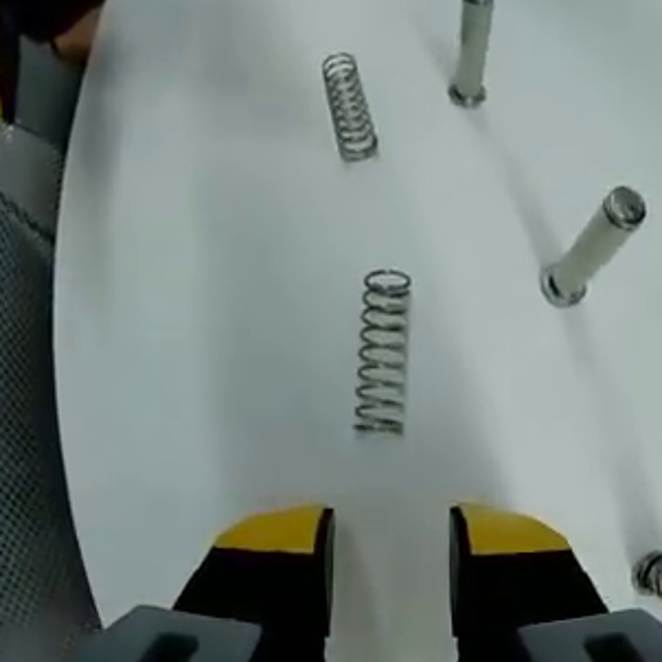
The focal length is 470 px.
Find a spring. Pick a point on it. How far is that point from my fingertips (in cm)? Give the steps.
Where the fingertips would meet: at (390, 521), depth: about 12.5 cm
Spring: at (384, 336), depth: about 15.6 cm
Ahead = object depth - fingertip depth = 15.6 - 12.5 = 3.1 cm
Right of the fingertips: about -0.1 cm
Down from the fingertips: about -5.3 cm
Total distance = sqrt(ahead^2 + right^2 + down^2) = sqrt(3.1^2 + (-0.1)^2 + (-5.3)^2) = 6.1 cm
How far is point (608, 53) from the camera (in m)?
0.198
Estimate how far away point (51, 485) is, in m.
0.165
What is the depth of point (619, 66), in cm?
19.5
